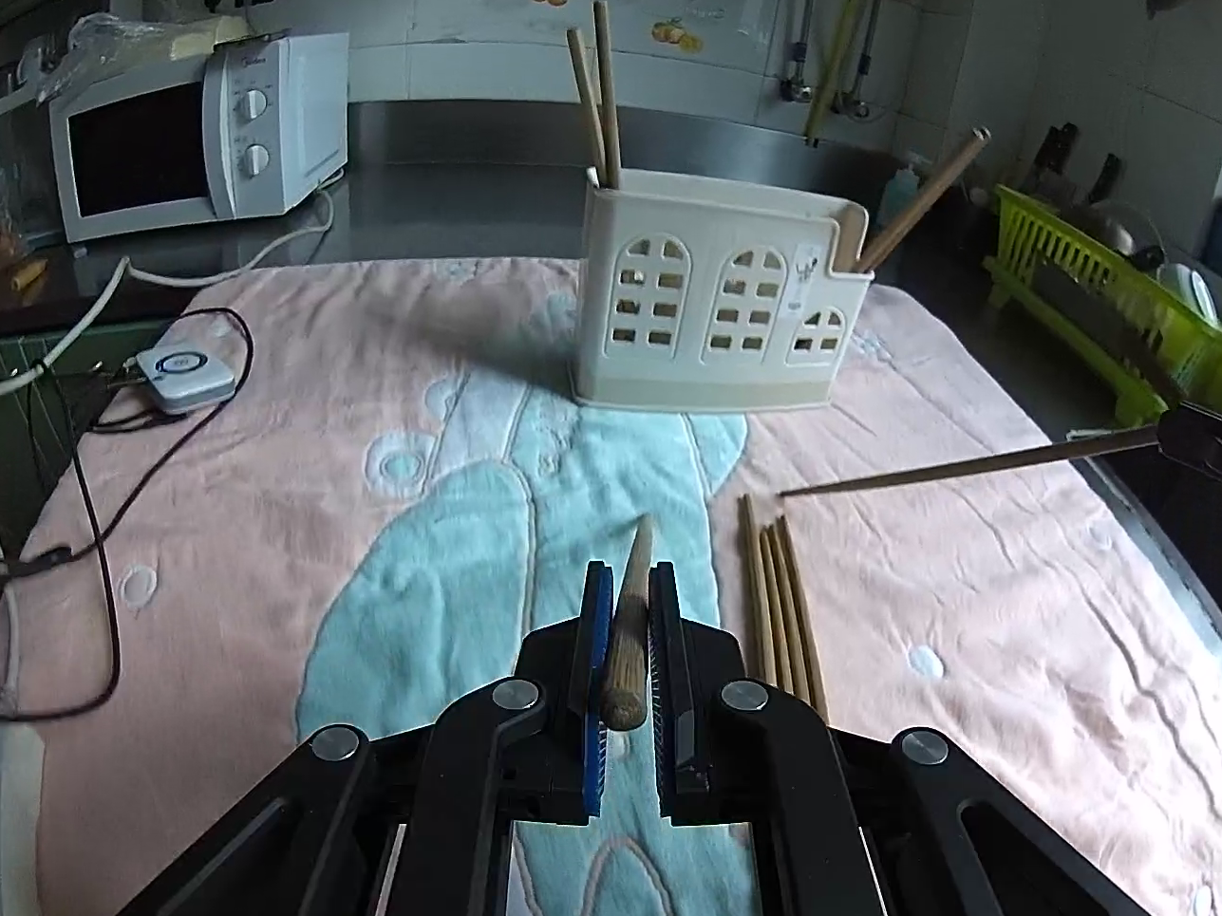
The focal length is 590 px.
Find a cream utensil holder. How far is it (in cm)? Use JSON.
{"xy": [713, 312], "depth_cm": 35.4}
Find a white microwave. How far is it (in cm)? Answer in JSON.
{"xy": [191, 140], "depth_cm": 53.0}
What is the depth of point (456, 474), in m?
0.318
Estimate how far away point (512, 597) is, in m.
0.261
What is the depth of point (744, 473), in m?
0.353
